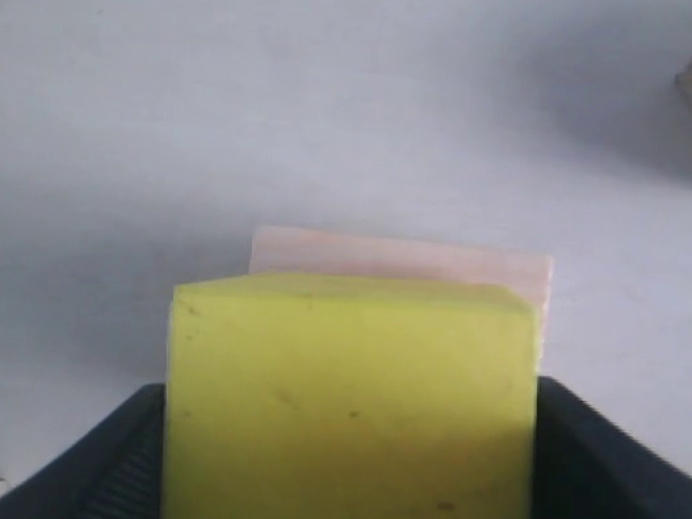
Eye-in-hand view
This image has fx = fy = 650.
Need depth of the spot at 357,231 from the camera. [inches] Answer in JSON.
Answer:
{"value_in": 10.1}
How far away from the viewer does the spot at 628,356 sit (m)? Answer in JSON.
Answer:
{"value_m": 0.234}
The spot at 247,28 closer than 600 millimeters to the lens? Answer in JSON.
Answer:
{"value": true}
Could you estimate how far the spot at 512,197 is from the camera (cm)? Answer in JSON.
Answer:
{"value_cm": 24.5}
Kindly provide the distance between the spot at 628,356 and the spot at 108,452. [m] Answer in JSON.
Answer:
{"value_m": 0.197}
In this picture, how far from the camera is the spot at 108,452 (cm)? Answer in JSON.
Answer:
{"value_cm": 8.7}
